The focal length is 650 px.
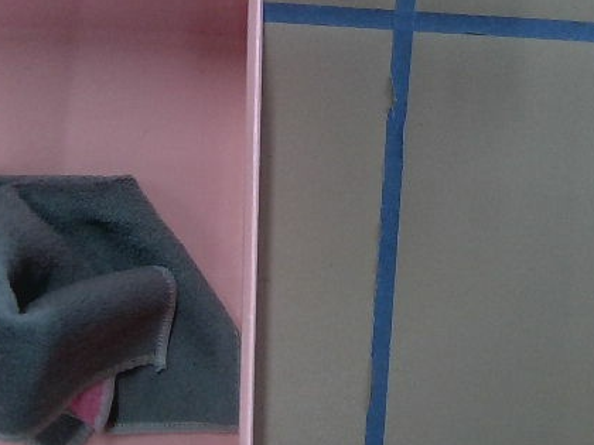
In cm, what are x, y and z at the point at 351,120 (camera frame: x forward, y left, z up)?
(33.8, -2.8, 5.3)

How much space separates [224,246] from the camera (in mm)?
348

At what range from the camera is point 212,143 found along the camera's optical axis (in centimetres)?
34.1

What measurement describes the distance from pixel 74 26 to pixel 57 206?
0.095 metres

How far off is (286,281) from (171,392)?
3.27 inches

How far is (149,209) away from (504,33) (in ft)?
0.666

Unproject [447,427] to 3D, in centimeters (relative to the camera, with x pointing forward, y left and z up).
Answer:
(35.5, -8.1, -11.0)

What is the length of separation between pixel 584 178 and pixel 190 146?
0.208m

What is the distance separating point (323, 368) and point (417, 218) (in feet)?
0.311

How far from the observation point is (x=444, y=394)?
35.3 centimetres

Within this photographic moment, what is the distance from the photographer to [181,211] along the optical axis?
13.63 inches

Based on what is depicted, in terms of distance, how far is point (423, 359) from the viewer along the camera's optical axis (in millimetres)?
352

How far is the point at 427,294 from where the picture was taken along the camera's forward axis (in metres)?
0.348

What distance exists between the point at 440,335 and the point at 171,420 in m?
0.149

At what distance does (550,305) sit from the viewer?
347 mm

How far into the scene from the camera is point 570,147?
33.7 cm

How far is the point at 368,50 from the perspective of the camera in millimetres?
334

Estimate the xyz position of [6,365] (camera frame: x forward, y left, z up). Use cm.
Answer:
(27.1, 11.6, -5.7)
